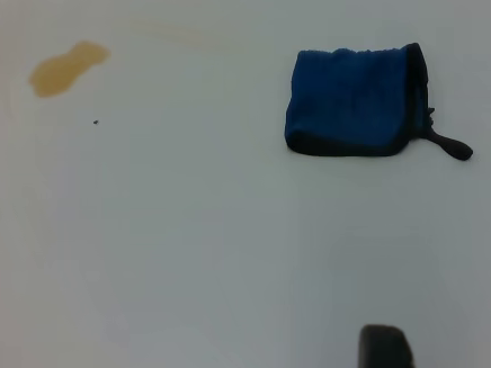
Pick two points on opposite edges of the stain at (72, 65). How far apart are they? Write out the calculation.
True size ≈ 7.5 cm
Edges: (33, 87), (106, 48)
Size in pixels = √((106 − 33)² + (87 − 48)²) = 83 px
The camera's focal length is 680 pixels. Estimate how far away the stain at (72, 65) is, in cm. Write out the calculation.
Depth = focal length × true size / size in pixels = 680 × 7.5 / 83 = 61.4 cm
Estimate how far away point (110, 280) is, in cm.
51.5
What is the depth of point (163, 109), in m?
0.602
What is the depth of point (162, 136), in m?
0.586
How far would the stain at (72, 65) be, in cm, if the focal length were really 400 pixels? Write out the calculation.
Depth = focal length × true size / size in pixels = 400 × 7.5 / 83 = 36.1 cm
